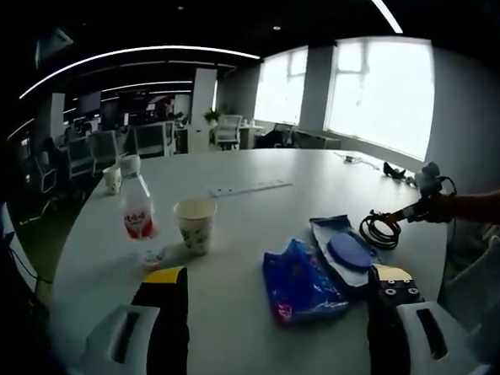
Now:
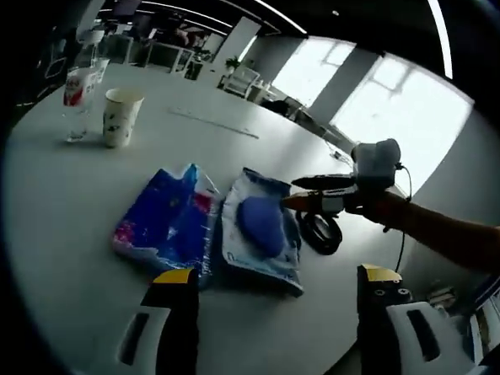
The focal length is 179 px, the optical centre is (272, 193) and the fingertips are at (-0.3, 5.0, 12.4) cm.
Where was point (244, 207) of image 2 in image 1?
[334, 248]
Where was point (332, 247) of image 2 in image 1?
[395, 241]
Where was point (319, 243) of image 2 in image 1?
[385, 244]
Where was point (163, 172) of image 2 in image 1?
[267, 254]
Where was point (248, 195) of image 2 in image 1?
[328, 239]
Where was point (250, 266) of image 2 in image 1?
[365, 281]
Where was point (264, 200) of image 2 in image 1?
[339, 236]
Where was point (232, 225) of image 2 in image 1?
[335, 264]
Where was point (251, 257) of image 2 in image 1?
[360, 276]
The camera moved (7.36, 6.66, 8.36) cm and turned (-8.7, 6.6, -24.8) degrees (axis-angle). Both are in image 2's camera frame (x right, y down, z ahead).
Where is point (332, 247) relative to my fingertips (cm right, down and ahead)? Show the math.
In image 1: (395, 241)
Lens distortion: too large to triangulate
Depth by eye: about 30.9 cm
Right of the camera: about 11.2 cm
Down from the camera: about 10.1 cm
From the fingertips = (right, down, depth) - fingertips = (11.2, 10.1, 30.9) - (-0.3, 5.0, 12.4) = (11.5, 5.1, 18.5) cm
If I closed now, would that point be between the fingertips? no
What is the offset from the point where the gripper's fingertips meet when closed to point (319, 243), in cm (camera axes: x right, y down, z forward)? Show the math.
In image 1: (385, 244)
Lens distortion: too large to triangulate
Depth by eye: about 30.1 cm
Right of the camera: about 8.3 cm
Down from the camera: about 9.0 cm
From the fingertips = (right, down, depth) - fingertips = (8.3, 9.0, 30.1) - (-0.3, 5.0, 12.4) = (8.6, 4.0, 17.7) cm
If I closed now, would that point be between the fingertips? no
